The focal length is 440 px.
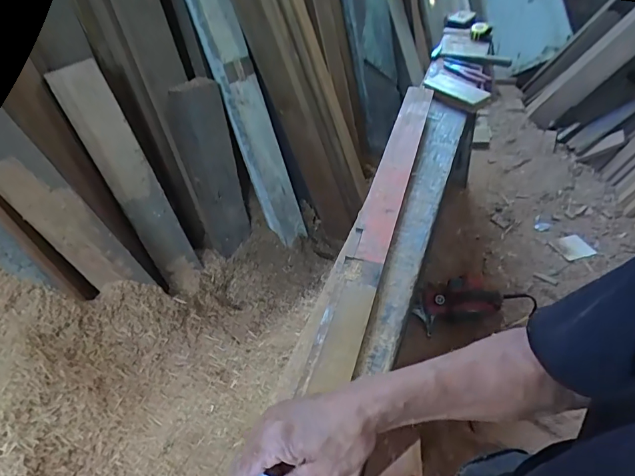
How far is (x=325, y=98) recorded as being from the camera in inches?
50.52

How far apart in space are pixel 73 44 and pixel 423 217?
0.906 metres

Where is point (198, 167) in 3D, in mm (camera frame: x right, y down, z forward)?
(-343, -202, 1261)

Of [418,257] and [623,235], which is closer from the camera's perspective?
[418,257]

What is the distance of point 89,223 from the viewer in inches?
39.84

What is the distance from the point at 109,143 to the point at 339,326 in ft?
2.391

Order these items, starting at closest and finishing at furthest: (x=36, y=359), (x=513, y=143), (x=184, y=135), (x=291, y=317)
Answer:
(x=36, y=359) < (x=184, y=135) < (x=291, y=317) < (x=513, y=143)

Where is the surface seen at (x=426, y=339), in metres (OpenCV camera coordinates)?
(0.396, 0.367, 1.590)

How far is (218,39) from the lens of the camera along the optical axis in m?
1.125

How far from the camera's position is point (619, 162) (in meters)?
2.356

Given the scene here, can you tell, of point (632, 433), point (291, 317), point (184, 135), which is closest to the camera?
point (632, 433)

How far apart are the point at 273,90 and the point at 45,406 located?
0.940 meters

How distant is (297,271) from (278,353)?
345mm

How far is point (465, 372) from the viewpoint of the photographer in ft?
1.309

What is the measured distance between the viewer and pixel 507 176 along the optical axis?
2402 millimetres

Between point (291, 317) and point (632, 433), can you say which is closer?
point (632, 433)

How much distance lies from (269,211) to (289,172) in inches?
5.75

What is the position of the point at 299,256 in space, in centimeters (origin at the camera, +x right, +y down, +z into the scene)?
(-6.1, 6.3, 150.3)

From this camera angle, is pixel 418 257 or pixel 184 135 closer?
pixel 418 257

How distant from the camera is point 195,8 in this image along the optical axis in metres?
1.088

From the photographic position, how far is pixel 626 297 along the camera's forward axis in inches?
11.43

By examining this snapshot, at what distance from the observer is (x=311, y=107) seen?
1.286 m

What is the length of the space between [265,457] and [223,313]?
38.84 inches
